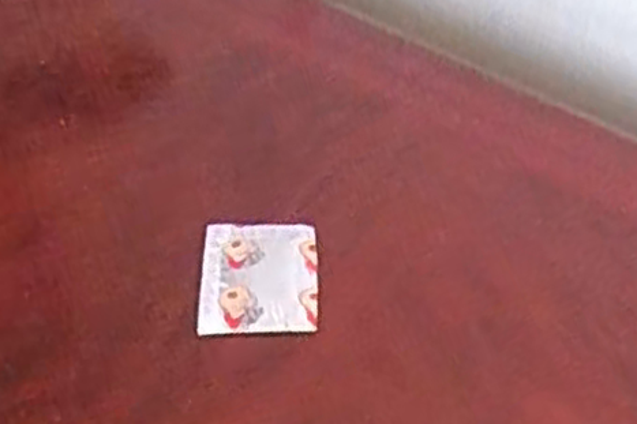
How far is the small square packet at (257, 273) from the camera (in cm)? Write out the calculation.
Opposite edges: (199, 282), (319, 282)
Real span ≈ 4.6 cm
Apparent span = 319 - 199 = 120 px
Focal length ≈ 920 px
Distance = focal length · real span / apparent span = 920 · 4.6 / 120 = 35.3 cm
